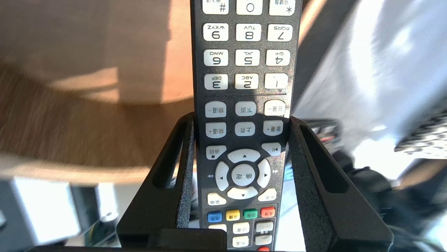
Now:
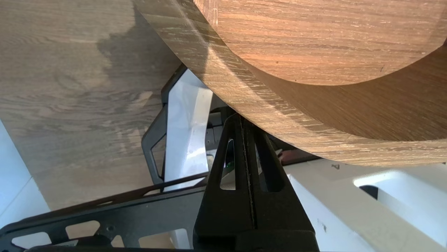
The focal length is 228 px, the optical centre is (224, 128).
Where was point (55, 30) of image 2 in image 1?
out of view
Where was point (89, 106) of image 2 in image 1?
out of view
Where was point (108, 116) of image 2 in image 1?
out of view
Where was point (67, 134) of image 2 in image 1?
out of view
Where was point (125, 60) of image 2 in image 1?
out of view
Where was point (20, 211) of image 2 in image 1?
out of view
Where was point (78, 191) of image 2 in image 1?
out of view
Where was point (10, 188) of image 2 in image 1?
out of view
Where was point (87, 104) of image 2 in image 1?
out of view
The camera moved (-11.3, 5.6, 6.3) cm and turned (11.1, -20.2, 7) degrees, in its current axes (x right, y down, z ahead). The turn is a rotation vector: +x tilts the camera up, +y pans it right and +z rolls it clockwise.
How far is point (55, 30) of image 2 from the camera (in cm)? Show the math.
Match in image 1: out of view, so can't triangulate
Estimated depth ≈ 55.8 cm
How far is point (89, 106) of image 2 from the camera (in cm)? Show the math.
Match in image 1: out of view, so can't triangulate
Estimated depth ≈ 66.0 cm
